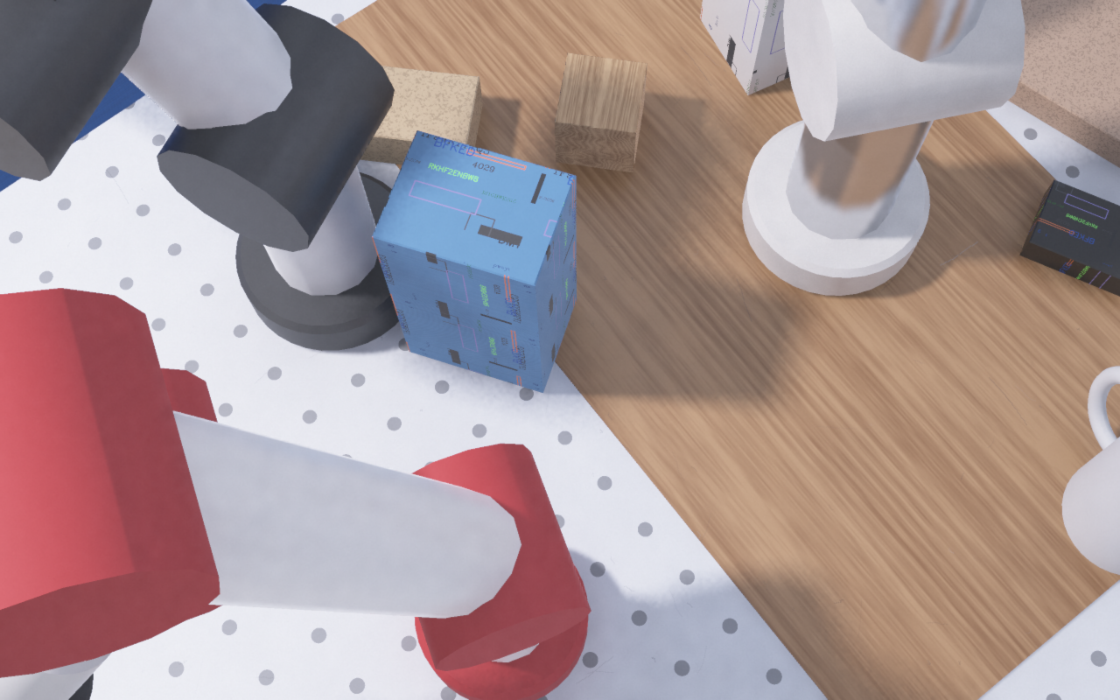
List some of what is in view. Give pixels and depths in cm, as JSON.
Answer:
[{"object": "cube", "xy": [599, 112], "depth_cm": 82.7}]

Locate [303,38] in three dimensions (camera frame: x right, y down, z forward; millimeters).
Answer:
(-126, -153, 657)

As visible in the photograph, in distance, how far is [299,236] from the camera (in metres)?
0.67

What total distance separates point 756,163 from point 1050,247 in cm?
18.7

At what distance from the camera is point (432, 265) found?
2.241 ft

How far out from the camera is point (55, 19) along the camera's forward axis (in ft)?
1.79

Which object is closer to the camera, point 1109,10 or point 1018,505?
point 1018,505

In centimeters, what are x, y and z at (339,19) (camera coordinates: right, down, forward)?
(-15.1, -22.6, 91.6)

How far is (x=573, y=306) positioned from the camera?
2.729 ft

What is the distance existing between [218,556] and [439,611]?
168mm

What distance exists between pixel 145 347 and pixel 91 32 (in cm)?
25.0

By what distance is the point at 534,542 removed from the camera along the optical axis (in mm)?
580

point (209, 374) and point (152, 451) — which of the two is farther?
point (209, 374)

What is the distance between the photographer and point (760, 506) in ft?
2.58

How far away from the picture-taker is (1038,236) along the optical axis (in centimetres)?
82.5

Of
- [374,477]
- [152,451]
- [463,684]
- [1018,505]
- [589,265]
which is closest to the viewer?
[152,451]

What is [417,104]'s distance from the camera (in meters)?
0.85

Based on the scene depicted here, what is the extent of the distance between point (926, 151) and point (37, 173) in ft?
1.81
